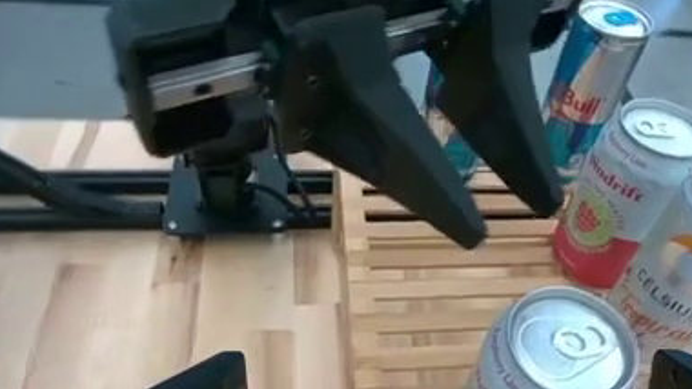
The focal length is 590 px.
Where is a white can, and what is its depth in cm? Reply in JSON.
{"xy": [649, 148], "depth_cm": 33.1}
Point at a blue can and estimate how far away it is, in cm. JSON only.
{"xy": [612, 24], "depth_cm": 39.1}
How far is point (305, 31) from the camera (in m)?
0.163
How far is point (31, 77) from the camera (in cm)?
203.7
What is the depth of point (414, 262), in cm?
41.7
